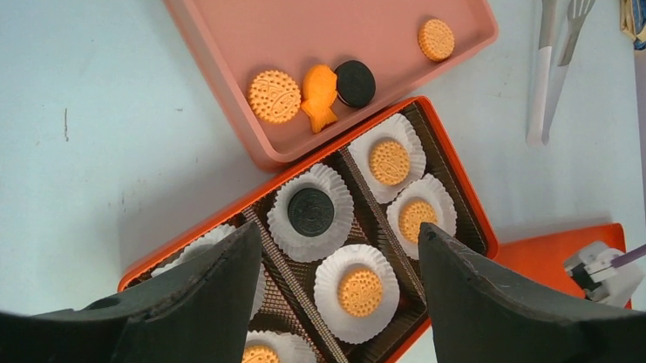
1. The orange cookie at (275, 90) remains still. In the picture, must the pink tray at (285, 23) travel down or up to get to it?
down
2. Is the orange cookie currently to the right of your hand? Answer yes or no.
No.
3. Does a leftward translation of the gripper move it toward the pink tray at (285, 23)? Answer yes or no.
Yes.
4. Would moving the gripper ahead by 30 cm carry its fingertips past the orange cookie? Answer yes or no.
Yes.
